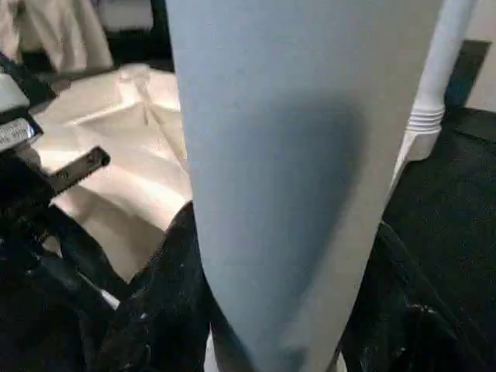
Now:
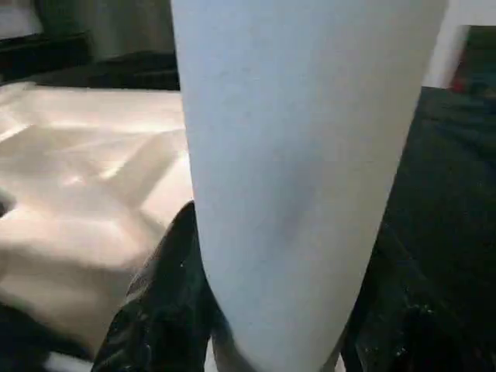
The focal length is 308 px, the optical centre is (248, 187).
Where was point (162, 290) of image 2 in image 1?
on the gripper
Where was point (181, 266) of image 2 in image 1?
on the gripper
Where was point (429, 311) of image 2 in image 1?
on the gripper
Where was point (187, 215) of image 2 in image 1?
on the gripper
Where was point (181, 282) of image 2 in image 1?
on the gripper
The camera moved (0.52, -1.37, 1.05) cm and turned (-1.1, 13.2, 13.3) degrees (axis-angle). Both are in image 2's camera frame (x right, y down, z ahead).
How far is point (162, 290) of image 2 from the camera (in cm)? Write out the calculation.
Match in image 1: it moves with the camera, so can't triangulate
Estimated depth ≈ 6.0 cm
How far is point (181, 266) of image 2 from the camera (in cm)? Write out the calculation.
Match in image 1: it moves with the camera, so can't triangulate
Estimated depth ≈ 6.6 cm
